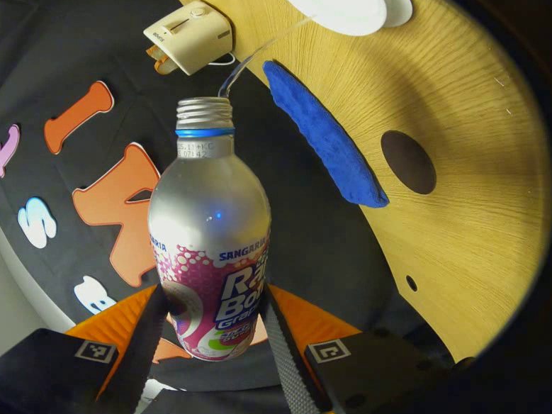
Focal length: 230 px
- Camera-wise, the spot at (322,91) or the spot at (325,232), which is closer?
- the spot at (322,91)
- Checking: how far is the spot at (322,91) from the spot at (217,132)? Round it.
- 0.24 metres
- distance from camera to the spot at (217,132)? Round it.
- 0.09 metres
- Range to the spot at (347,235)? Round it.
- 0.57 metres
